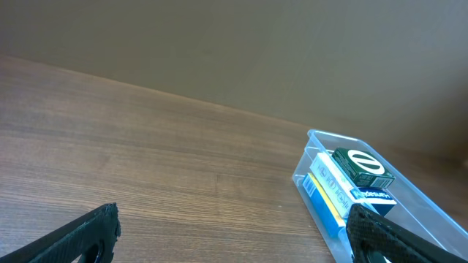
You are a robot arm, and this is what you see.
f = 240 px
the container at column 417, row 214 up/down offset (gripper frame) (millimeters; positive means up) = -173
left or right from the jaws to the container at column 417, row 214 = right
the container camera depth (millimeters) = 324
